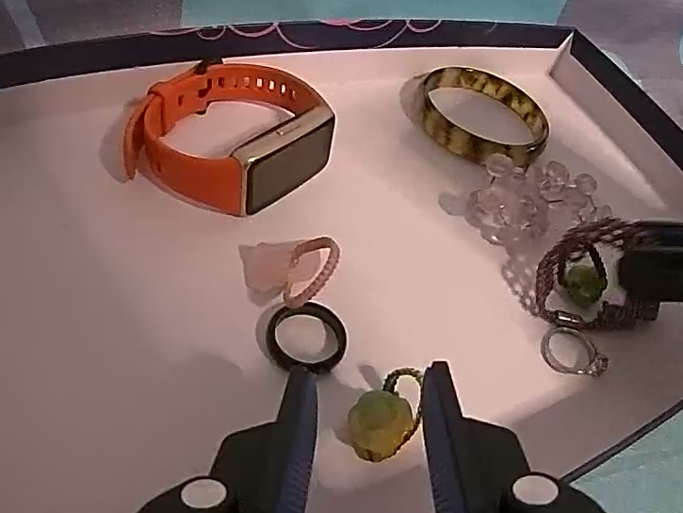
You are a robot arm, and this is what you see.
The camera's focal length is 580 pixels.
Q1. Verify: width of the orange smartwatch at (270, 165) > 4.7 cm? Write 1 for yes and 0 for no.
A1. 1

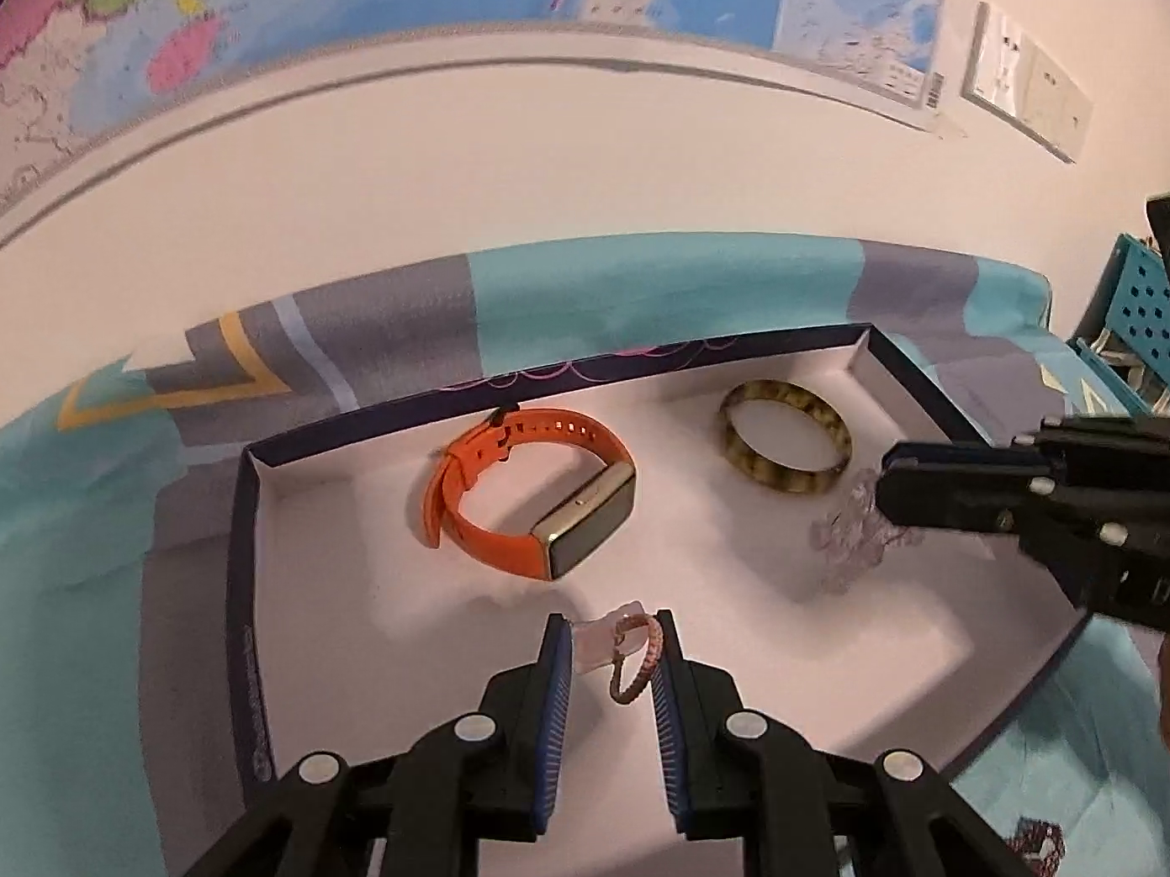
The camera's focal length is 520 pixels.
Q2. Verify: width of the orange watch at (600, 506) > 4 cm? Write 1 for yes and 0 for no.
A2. 1

